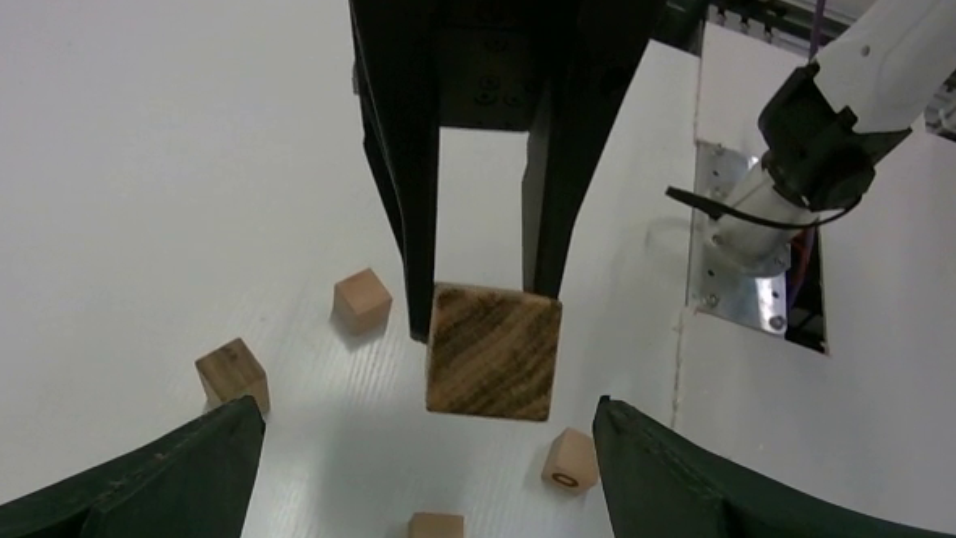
If an ultrasonic sensor beside the lens pinged both, which echo would return first: the plain cube at (571,467) or the wood block at (491,336)?

the wood block

Pulled directly away from the camera, would the wood block at (491,336) lead the way ahead of the wood cube at (435,532)?

no

